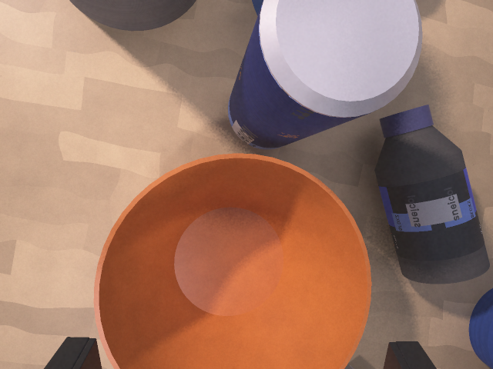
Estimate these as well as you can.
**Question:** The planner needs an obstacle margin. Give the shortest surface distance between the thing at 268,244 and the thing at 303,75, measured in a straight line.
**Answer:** About 1 cm.

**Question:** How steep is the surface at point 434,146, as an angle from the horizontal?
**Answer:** About 32°.

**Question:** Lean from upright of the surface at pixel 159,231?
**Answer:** About 30°.

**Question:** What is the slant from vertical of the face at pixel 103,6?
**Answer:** About 2°.

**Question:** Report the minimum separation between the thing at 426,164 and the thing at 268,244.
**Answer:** About 5 cm.

